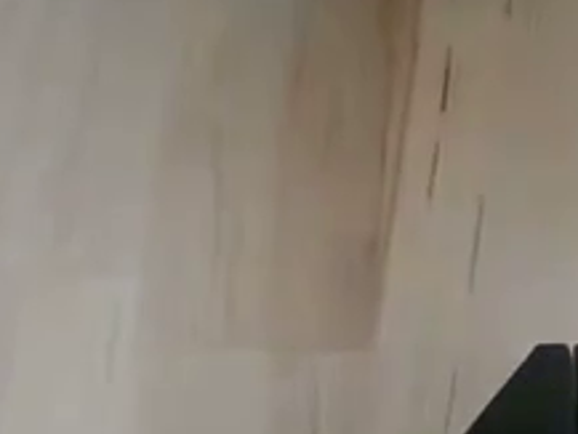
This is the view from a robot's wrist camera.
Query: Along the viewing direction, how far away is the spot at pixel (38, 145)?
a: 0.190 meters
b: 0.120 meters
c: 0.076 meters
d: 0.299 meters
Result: a
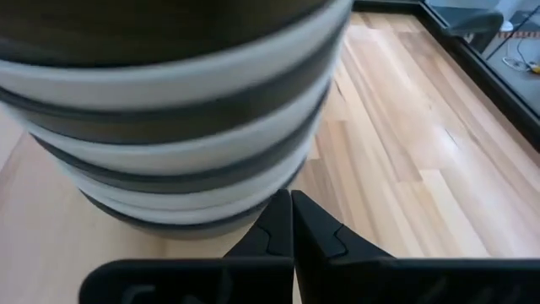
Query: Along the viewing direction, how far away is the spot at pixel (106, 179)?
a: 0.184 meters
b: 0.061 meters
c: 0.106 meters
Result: c
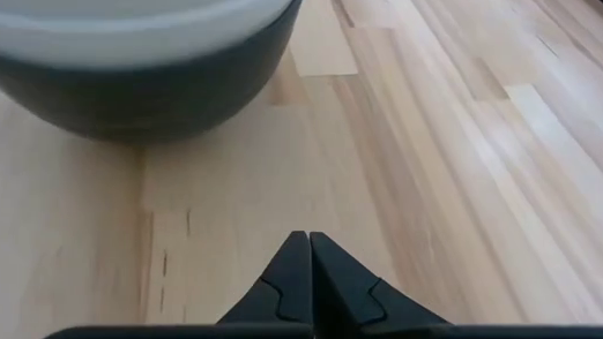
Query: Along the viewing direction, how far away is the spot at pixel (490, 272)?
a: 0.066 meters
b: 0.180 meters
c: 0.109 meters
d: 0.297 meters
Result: b
